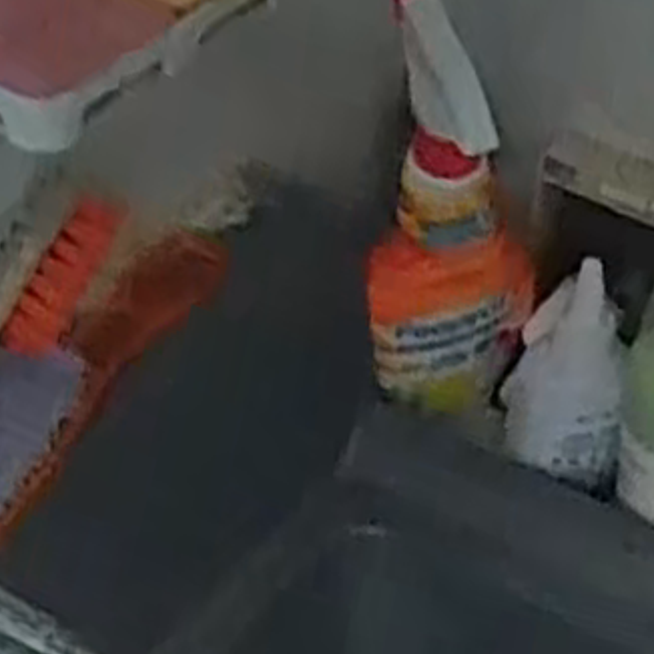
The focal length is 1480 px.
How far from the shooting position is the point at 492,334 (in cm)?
75.2

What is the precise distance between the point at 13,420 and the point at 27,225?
75 millimetres

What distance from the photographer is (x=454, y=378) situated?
0.781 meters

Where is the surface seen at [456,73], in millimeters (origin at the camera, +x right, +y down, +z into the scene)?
(55, -107, 630)

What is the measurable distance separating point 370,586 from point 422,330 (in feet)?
0.435

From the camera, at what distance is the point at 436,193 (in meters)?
0.676

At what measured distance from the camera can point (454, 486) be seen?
734 mm

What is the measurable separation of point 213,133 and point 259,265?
0.214 feet

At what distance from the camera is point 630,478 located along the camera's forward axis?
0.711 meters

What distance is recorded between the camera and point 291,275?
723mm

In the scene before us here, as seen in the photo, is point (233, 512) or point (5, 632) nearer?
point (5, 632)

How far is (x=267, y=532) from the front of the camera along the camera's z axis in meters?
0.688

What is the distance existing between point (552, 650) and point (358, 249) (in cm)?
22.6

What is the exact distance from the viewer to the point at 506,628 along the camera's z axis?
691 millimetres

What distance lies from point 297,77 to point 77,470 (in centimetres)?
21.2

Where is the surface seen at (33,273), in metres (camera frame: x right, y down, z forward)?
(-0.109, -0.019, 0.568)

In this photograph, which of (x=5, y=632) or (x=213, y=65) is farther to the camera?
(x=213, y=65)

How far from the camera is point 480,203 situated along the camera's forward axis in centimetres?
67.9

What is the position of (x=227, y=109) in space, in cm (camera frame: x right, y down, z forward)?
(-4.6, -10.1, 71.0)

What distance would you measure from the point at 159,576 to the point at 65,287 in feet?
0.541
